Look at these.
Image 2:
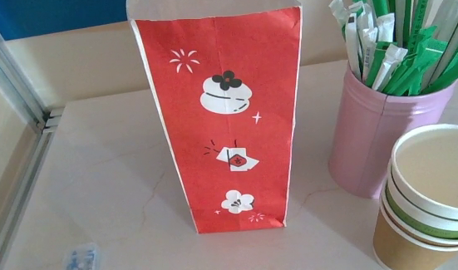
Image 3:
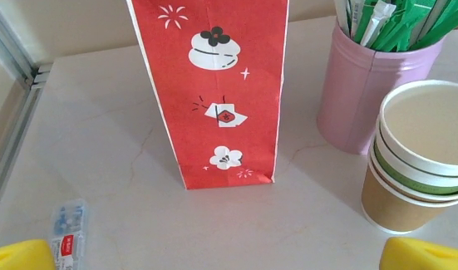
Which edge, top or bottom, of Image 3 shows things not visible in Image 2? Bottom.
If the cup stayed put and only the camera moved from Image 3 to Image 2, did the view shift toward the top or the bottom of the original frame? The top.
